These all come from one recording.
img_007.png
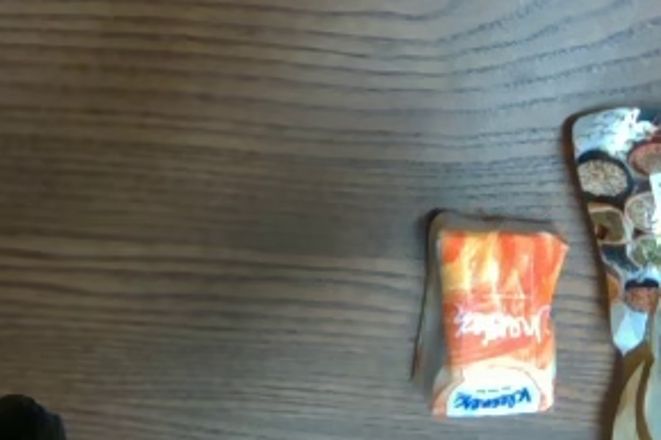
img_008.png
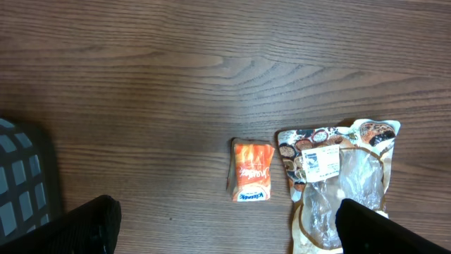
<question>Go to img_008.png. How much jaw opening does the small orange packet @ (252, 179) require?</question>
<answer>Approximately 0.053 meters</answer>
